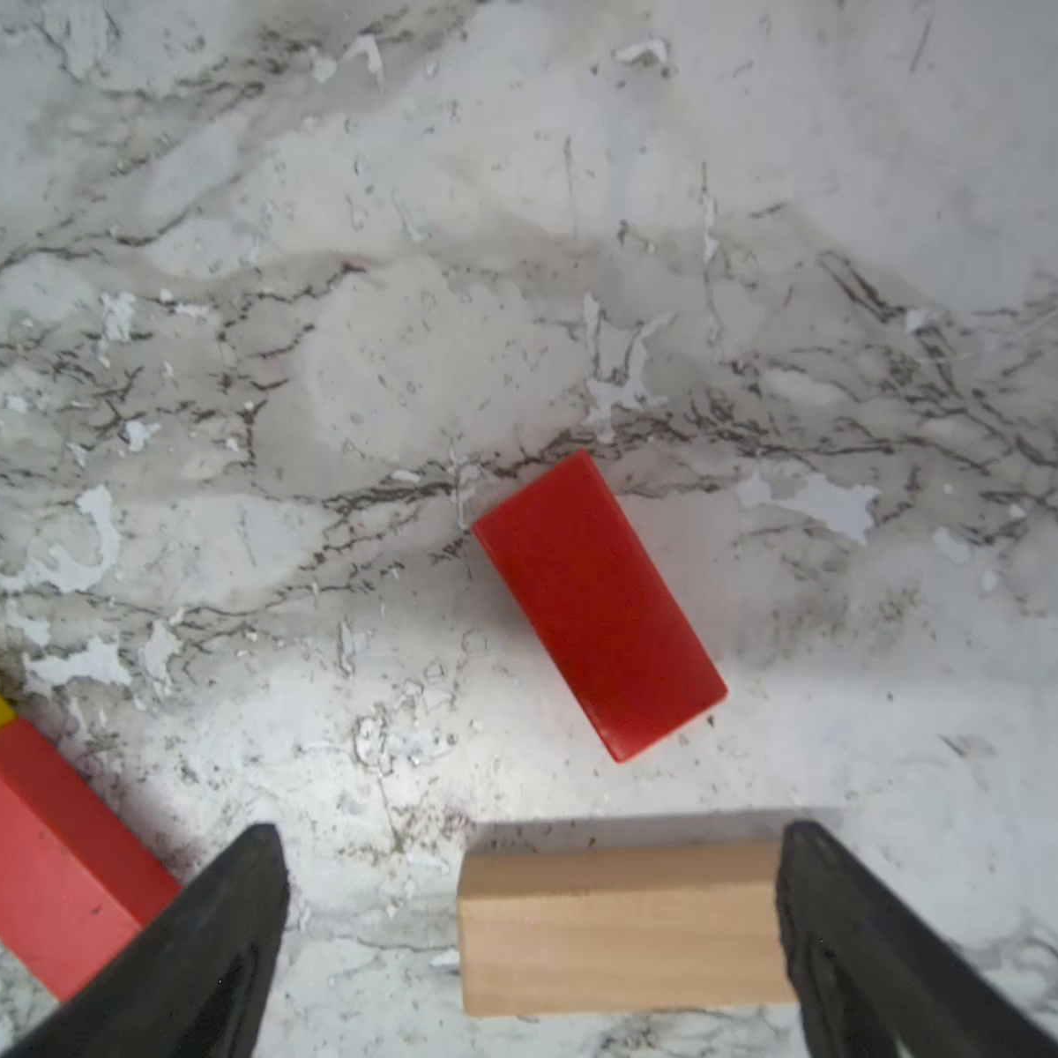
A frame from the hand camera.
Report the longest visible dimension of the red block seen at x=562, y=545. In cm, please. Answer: Roughly 6.0 cm
